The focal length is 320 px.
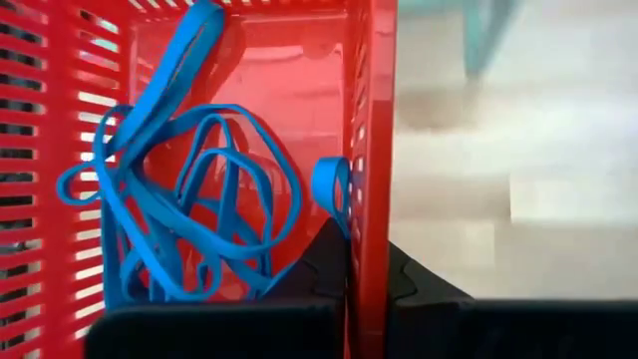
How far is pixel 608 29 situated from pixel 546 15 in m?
0.053

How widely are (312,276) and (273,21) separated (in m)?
0.158

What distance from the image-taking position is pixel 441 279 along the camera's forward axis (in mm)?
65

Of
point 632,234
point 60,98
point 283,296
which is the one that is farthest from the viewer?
point 632,234

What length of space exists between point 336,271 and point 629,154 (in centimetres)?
35.7

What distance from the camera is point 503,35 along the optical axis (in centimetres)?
32.3

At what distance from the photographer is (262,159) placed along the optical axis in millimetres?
179

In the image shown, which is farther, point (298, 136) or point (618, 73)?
point (618, 73)

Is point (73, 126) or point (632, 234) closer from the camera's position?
point (73, 126)

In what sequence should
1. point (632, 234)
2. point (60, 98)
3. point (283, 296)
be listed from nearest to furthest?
1. point (283, 296)
2. point (60, 98)
3. point (632, 234)

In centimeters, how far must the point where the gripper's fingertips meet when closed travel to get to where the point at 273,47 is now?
12.1

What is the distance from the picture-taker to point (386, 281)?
0.063 m

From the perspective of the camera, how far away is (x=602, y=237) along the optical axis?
291 mm

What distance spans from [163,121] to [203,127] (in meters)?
0.021

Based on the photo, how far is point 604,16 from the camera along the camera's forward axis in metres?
0.300

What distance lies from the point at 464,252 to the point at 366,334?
298mm

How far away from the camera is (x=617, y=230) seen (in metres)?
0.288

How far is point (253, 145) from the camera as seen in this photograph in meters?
0.180

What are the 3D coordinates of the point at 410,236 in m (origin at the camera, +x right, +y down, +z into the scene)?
(0.097, 0.062, 0.338)

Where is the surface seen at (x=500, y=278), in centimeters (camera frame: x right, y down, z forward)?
(17.9, 9.8, 31.2)

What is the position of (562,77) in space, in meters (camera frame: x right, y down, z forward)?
(0.235, -0.096, 0.307)

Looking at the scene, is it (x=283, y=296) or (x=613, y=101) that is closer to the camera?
(x=283, y=296)

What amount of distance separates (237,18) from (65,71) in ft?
0.317

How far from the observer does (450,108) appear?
13.14 inches

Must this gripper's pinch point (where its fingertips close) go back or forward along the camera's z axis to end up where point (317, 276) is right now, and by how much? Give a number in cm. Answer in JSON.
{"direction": "back", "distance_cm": 4.3}

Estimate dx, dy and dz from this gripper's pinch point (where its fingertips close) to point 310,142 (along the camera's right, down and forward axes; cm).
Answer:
(-1.4, -3.8, 6.7)

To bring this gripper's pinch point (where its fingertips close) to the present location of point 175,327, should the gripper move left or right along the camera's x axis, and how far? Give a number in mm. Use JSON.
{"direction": "left", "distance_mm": 25}
